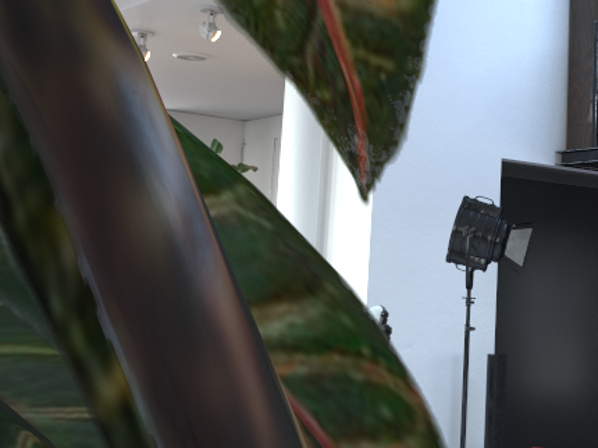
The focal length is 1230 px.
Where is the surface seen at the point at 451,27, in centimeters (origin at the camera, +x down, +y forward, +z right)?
(-121, 752, 94)

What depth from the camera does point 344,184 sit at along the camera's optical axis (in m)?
7.45

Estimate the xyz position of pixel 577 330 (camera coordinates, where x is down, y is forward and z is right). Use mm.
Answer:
(714, 8176, 1852)

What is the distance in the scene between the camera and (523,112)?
7.82m

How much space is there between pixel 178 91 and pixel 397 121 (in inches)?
470

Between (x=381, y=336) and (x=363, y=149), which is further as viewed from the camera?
(x=363, y=149)

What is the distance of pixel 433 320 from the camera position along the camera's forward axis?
291 inches

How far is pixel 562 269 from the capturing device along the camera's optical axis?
8.12 meters

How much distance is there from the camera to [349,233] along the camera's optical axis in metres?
7.35

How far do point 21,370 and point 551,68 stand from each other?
24.0ft

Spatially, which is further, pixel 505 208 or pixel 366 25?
pixel 505 208

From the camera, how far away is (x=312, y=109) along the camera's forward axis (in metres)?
0.96

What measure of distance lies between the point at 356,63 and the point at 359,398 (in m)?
0.38

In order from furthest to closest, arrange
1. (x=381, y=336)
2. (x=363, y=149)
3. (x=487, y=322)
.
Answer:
(x=487, y=322) > (x=363, y=149) > (x=381, y=336)

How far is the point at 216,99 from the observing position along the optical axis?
1310cm

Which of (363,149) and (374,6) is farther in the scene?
(363,149)

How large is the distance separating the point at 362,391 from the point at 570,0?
25.7 ft

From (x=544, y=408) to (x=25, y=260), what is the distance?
7957mm

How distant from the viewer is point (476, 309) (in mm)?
7573

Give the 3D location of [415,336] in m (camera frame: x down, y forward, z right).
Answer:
(0.65, 7.32, 0.68)

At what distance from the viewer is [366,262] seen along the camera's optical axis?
7.18 m

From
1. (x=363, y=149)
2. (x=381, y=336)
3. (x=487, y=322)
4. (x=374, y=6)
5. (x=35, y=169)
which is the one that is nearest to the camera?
(x=35, y=169)

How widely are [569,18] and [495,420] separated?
8.87 ft
